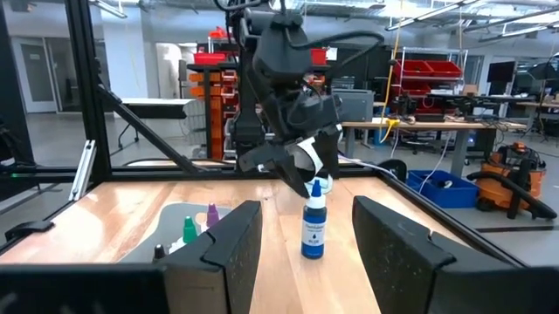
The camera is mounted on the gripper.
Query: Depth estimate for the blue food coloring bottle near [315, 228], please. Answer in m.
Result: 0.389 m
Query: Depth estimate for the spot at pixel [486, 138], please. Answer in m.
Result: 3.313 m
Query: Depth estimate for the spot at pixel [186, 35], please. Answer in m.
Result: 4.354 m
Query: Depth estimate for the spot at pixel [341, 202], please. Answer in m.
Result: 0.584 m
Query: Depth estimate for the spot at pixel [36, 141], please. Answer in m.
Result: 3.517 m
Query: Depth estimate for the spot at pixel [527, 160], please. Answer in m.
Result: 2.064 m
